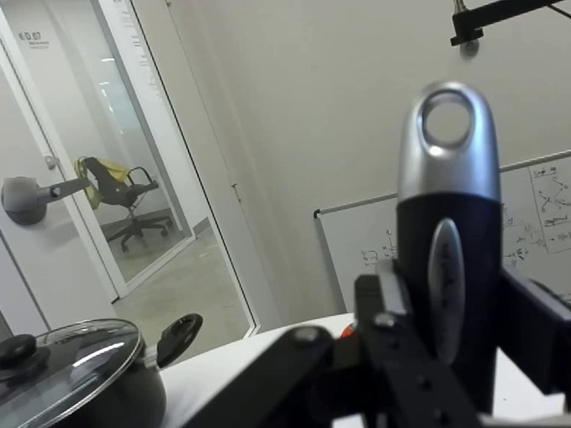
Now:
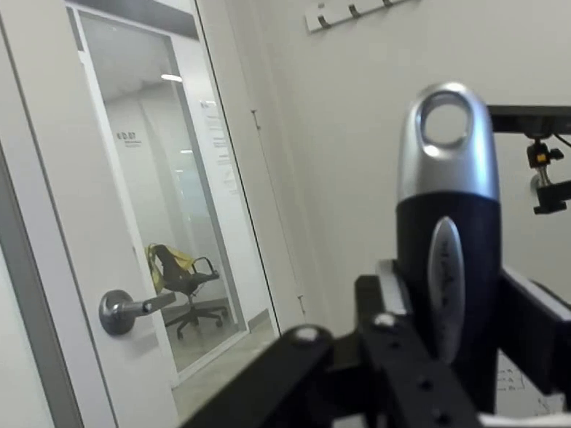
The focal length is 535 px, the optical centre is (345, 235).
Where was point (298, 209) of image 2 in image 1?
[223, 97]
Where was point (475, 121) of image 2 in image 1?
moved
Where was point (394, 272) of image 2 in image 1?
on the gripper
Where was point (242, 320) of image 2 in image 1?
[187, 227]
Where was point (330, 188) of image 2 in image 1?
[255, 71]
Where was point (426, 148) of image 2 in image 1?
moved
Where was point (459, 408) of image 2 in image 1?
on the gripper
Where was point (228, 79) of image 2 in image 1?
out of view
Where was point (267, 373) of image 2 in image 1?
on the gripper
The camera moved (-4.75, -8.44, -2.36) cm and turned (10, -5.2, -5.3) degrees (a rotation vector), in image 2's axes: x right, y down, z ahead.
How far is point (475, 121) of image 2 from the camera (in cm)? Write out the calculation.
Same point in image 1: it moved, so can't triangulate
Depth by eye ~ 15.4 cm
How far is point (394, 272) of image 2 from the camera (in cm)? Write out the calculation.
Same point in image 1: it moves with the camera, so can't triangulate
Depth by eye ~ 15.9 cm
